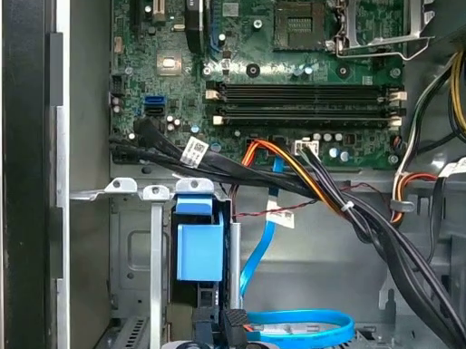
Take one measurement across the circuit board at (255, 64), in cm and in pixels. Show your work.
Real span: about 24.1 cm
Opposite edges: (112, 61), (402, 68)
Apparent span = sqrt((402 - 112)^2 + (68 - 61)^2) = 290 px
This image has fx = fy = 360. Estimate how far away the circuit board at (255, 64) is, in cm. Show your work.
Distance from the camera = focal length * real span / apparent span = 360 * 24.1 / 290 = 29.9 cm
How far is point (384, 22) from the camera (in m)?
0.294
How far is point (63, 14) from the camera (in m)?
0.156
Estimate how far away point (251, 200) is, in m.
0.308
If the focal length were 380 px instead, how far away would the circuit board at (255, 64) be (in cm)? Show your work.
Distance from the camera = focal length * real span / apparent span = 380 * 24.1 / 290 = 31.6 cm
